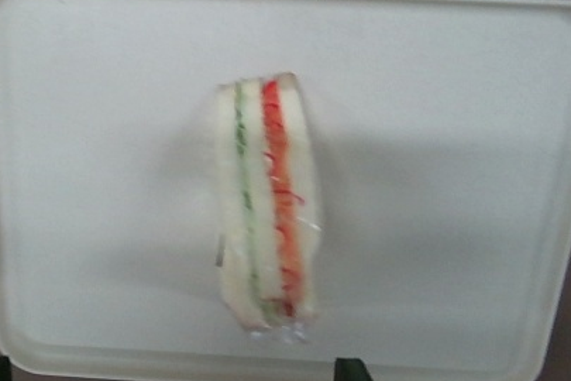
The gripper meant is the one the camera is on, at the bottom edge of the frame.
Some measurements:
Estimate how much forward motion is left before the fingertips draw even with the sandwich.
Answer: 15.5cm.
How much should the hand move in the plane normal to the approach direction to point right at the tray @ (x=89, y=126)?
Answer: 6.8cm to the left, 6.1cm up.
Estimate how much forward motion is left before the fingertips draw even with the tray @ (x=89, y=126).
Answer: 19.6cm.
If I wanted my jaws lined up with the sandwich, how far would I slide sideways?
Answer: 4.2cm to the right.
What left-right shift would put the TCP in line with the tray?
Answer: 6.8cm to the left.
